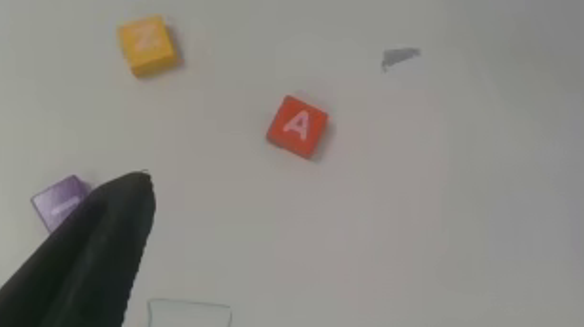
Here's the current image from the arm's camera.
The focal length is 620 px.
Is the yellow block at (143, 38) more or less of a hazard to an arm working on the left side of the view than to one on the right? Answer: more
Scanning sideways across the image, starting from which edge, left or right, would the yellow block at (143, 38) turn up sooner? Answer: left
